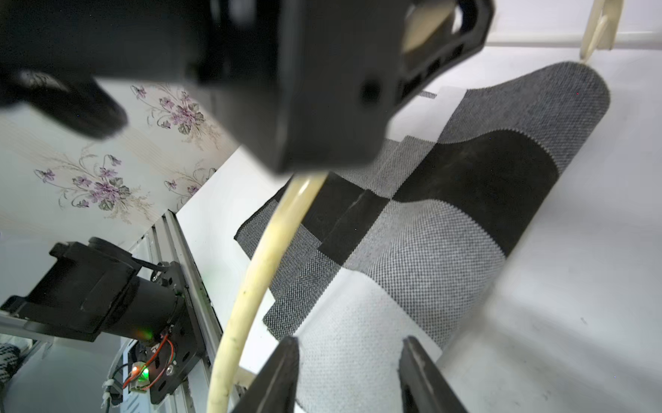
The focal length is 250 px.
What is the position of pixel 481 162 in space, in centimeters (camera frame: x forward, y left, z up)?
(17.6, -10.9, 2.9)

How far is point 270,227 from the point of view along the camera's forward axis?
9.6 centimetres

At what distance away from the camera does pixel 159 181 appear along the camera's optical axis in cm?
57.7

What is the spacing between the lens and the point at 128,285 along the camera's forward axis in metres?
0.302

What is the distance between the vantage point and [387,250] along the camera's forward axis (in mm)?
164

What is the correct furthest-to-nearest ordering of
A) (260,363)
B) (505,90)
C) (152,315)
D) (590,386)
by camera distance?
(152,315)
(260,363)
(505,90)
(590,386)

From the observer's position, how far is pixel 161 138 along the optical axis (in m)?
0.557

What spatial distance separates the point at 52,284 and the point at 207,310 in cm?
14.6

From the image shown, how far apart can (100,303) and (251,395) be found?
0.303 metres

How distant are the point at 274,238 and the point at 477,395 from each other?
0.531 feet

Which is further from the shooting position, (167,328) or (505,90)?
(167,328)

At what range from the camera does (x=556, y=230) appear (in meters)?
0.178

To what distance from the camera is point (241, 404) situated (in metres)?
0.067

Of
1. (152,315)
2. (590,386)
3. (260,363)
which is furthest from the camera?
(152,315)

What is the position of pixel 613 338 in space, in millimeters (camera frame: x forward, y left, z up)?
(135, -162, -71)

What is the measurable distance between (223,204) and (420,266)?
41.7cm

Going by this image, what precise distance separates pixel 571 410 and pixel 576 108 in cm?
17.8

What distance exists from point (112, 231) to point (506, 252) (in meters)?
0.698

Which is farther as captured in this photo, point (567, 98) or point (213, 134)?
point (213, 134)

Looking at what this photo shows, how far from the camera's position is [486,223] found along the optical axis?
0.156 metres

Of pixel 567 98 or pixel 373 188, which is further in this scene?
pixel 373 188

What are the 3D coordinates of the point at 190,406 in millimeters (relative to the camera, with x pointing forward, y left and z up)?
(270, 146, -195)

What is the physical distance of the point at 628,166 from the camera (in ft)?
0.576
